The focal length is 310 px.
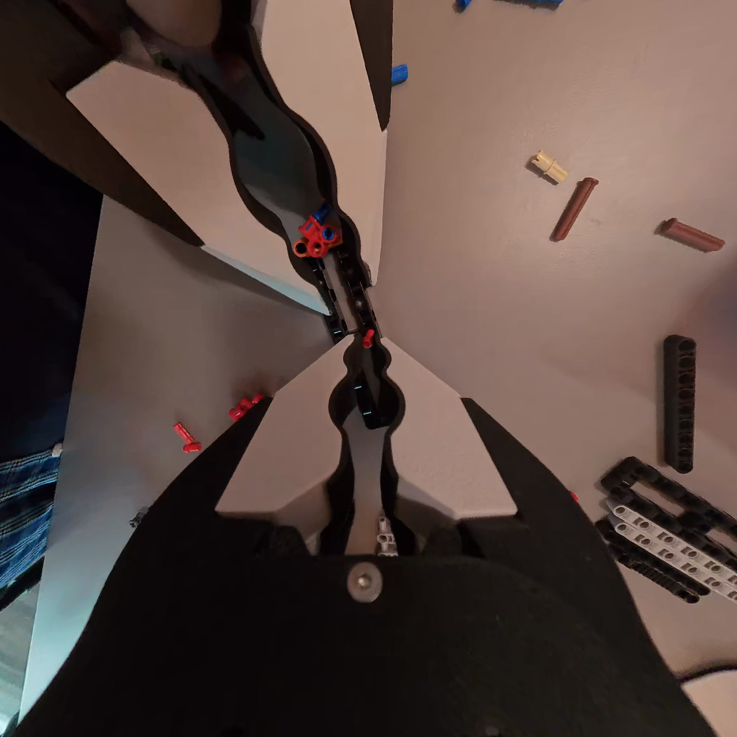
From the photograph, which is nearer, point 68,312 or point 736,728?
point 68,312

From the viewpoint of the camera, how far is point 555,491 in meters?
0.07

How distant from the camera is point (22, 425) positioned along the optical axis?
0.19 metres

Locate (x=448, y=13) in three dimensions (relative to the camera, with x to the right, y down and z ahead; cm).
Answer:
(3.1, -13.7, 11.9)

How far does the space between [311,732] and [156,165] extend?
0.380ft

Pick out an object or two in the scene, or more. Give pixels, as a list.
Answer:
- small red pin (367, 338)

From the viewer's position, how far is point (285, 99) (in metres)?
0.08

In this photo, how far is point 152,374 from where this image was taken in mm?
192

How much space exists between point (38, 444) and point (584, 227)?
0.34 m

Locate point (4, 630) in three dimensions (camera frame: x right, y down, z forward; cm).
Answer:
(-212.7, 153.1, 180.4)

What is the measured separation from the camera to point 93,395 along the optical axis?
0.667 feet

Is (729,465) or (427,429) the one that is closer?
(427,429)

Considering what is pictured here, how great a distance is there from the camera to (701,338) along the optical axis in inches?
5.59

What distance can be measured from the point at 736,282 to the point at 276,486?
201 millimetres

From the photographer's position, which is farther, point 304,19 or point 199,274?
point 199,274

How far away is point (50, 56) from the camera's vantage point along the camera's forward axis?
62 mm

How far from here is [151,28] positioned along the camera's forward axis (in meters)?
0.08

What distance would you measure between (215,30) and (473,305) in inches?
5.21
